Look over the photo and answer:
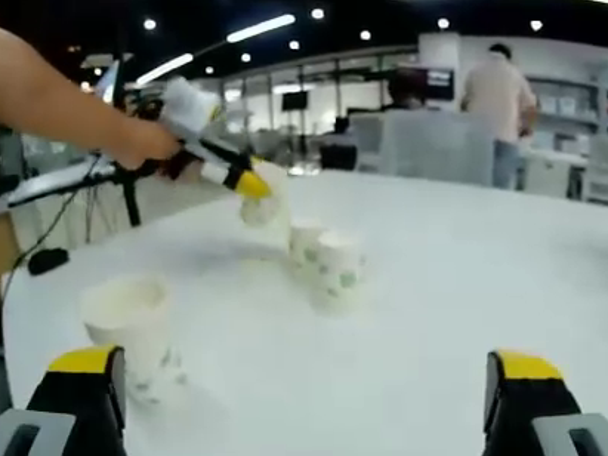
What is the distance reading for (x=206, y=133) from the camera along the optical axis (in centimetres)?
40.4

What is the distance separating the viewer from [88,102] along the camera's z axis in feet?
0.95

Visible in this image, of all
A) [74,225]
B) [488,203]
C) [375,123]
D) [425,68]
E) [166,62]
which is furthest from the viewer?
[166,62]

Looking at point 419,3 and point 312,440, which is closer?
point 312,440

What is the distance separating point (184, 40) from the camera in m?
4.53

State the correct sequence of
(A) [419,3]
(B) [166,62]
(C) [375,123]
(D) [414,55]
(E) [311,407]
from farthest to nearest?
(B) [166,62] > (D) [414,55] > (A) [419,3] > (C) [375,123] > (E) [311,407]

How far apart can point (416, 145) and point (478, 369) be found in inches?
38.13

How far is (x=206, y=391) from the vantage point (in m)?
0.24

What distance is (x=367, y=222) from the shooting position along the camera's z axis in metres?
0.65

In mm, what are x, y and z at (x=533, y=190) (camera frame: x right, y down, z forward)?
(1931, -295, 2114)

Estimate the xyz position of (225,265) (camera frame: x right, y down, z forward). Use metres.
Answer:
(-0.122, 0.059, 0.477)

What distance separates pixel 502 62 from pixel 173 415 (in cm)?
257.6

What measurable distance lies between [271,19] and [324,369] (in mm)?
4816

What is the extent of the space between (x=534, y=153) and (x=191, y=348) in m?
2.79

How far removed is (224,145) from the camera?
1.458 feet

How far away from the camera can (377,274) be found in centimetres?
43.1

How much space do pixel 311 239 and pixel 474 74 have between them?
229.5 centimetres

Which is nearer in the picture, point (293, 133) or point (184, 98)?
point (184, 98)

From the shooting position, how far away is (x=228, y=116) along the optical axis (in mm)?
5569

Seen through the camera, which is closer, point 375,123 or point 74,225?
point 74,225

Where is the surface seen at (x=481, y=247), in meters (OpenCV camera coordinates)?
(0.310, 0.038, 0.487)

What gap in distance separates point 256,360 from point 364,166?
6.727 feet

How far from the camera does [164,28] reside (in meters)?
3.87
